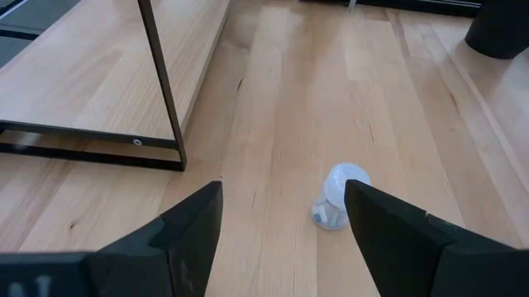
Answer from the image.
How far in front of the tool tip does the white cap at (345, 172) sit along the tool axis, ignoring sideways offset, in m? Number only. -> 0.087
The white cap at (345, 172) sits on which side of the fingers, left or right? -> right
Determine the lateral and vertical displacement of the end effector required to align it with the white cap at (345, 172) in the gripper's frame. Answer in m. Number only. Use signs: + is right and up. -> (0.050, -0.032)
